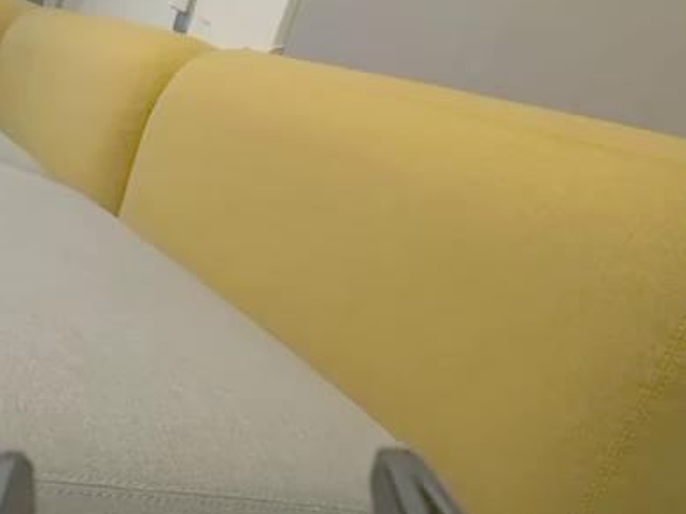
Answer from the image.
Query: Distance of the spot at x=552, y=160 from the lens? (Unit: m)
Result: 0.87 metres
Query: Judge whether the spot at x=142, y=57 lies more than 3 metres away from the camera. (Y/N)
Result: N
Query: How much farther from the camera is the spot at x=603, y=70 than the spot at x=328, y=353? (Unit: m)
Result: 0.24 metres
Query: How far into the scene is the spot at x=41, y=50, counting from the camera? (Unit: m)
Result: 2.14 metres
Query: depth of the spot at x=293, y=362
(Unit: m)
Result: 0.88 metres
Query: Camera-to-spot at x=18, y=41 range? (Unit: m)
Result: 2.38 metres
